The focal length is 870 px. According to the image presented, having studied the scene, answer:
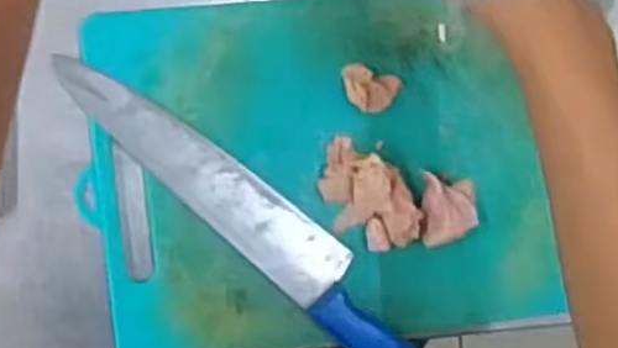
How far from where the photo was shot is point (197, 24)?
595mm

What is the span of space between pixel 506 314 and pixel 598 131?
0.28 metres

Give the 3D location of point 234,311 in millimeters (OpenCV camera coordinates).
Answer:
(-53, 98, 616)

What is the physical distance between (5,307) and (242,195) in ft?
0.61

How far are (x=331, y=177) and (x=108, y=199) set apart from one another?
0.16 meters

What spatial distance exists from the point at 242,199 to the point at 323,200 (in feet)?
0.19

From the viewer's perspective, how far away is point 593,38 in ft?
1.38

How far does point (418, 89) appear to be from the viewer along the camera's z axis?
0.63m

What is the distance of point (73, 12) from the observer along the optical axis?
0.59m

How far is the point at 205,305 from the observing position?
611mm

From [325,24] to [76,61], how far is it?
174 mm

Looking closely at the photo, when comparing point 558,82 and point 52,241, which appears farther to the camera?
point 52,241

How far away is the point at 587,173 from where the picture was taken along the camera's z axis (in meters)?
0.41

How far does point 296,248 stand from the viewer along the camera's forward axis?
617mm

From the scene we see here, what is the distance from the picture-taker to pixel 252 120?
61.2cm

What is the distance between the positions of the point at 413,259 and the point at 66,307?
25.2cm

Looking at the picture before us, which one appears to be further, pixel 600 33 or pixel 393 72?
pixel 393 72

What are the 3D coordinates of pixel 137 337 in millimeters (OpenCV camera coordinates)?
(-121, 116, 609)

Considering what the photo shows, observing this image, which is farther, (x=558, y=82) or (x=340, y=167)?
(x=340, y=167)

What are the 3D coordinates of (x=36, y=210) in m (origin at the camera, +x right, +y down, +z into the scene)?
(-0.190, 0.025, 0.602)

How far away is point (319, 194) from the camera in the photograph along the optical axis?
0.62 meters
